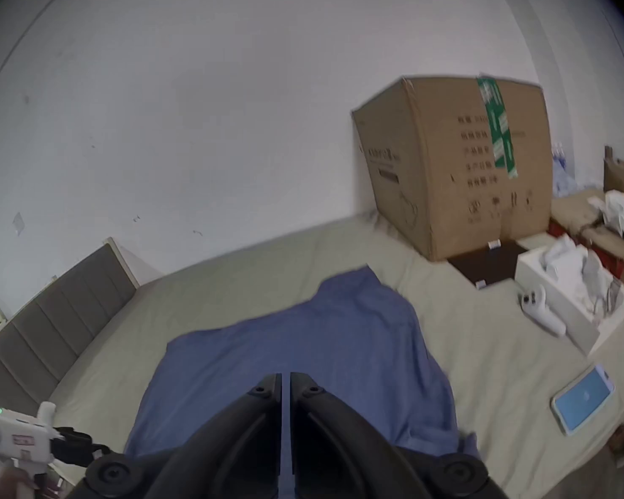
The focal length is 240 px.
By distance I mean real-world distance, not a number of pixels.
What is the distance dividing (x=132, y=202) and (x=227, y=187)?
584mm

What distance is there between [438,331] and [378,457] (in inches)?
17.68

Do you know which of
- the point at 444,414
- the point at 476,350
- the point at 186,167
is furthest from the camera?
the point at 186,167

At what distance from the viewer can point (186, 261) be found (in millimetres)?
1252

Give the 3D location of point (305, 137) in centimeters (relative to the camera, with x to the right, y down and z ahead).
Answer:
(-1.9, -52.3, 105.0)

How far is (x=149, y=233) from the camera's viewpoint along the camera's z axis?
3.839 ft

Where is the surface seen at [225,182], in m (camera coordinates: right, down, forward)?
(-0.414, -0.340, 1.104)

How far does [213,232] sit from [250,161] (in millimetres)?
421

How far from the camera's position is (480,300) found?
1.477 ft

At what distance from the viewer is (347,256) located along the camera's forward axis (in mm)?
808

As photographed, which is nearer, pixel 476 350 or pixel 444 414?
pixel 444 414

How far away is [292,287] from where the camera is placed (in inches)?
28.17

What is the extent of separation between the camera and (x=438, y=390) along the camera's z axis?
0.300 metres

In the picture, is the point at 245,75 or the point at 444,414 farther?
the point at 245,75

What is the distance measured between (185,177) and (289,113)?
596 millimetres

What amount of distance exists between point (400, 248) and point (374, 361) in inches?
17.69

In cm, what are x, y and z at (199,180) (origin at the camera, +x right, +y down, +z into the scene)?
(-55.1, -36.3, 108.9)

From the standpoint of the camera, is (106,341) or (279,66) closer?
(106,341)

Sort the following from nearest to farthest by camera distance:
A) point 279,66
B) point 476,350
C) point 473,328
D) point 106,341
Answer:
point 476,350
point 473,328
point 106,341
point 279,66

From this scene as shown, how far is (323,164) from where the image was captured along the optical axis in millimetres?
1105

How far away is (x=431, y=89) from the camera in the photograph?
45.2 centimetres

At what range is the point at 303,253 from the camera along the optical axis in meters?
0.927

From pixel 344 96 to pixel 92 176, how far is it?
146.7 cm
